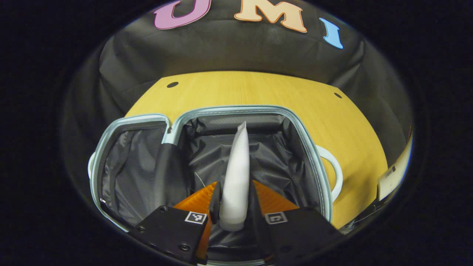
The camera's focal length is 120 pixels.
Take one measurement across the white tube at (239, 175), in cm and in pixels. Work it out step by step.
True size ≈ 2.6 cm
Opposite edges: (225, 174), (249, 177)
Size in the image = √((249 - 225)² + (177 - 174)²) = 24 px
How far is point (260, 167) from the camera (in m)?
0.212
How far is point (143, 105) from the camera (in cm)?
34.6
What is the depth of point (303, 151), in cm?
17.7
